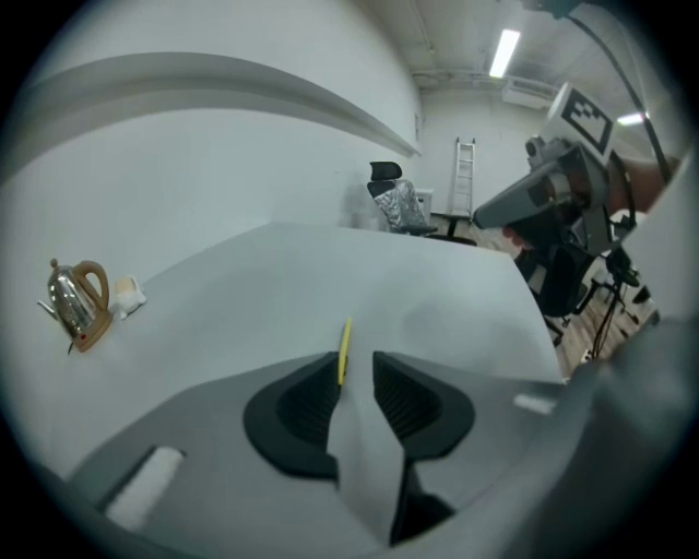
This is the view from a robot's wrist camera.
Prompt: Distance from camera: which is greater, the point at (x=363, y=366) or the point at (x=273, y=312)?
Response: I'd go with the point at (x=273, y=312).

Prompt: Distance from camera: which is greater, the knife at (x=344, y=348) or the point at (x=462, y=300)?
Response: I'd go with the point at (x=462, y=300).

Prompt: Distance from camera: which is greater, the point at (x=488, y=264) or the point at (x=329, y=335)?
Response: I'd go with the point at (x=488, y=264).

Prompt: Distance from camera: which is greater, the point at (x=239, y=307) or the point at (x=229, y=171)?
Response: I'd go with the point at (x=229, y=171).

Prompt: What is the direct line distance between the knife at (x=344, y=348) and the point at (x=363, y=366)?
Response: 2.6 cm

